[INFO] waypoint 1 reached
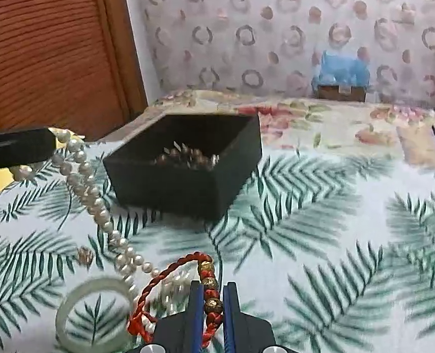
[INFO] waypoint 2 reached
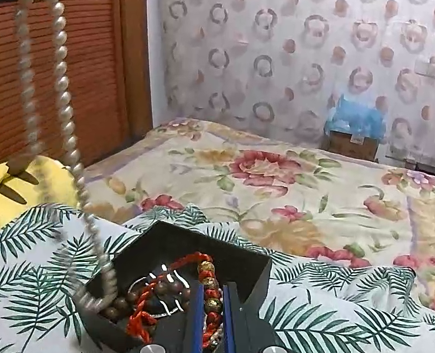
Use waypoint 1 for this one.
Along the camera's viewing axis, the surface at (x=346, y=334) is 0.169 meters out.
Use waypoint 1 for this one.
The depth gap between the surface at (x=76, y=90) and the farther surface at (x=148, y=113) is 0.248 meters.
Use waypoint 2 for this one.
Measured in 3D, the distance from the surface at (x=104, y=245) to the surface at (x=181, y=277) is 0.130 meters.
